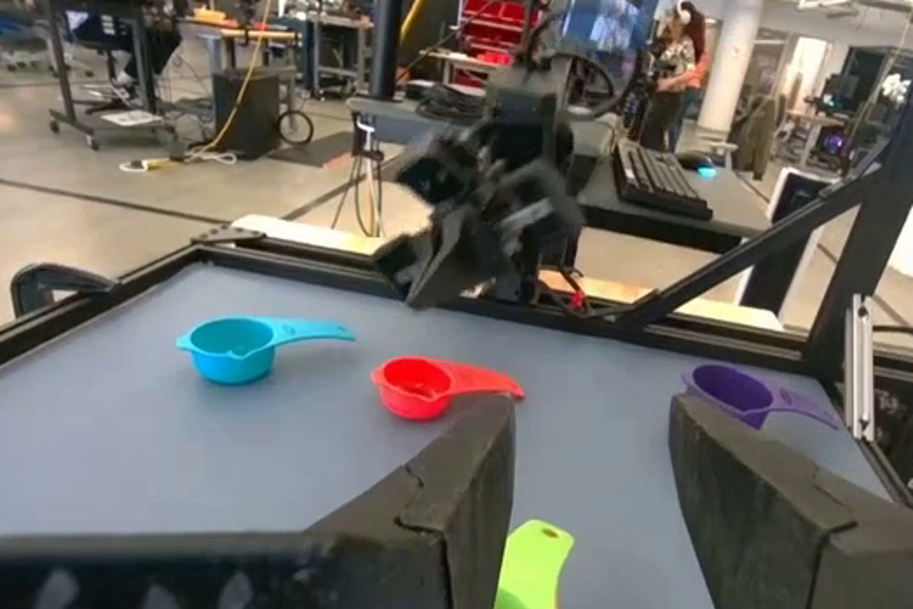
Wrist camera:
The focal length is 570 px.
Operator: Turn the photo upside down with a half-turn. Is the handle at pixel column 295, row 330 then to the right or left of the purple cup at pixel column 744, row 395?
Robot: Right.
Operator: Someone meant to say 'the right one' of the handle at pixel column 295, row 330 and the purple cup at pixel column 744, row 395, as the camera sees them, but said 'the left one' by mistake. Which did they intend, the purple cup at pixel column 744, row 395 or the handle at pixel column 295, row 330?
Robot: The purple cup.
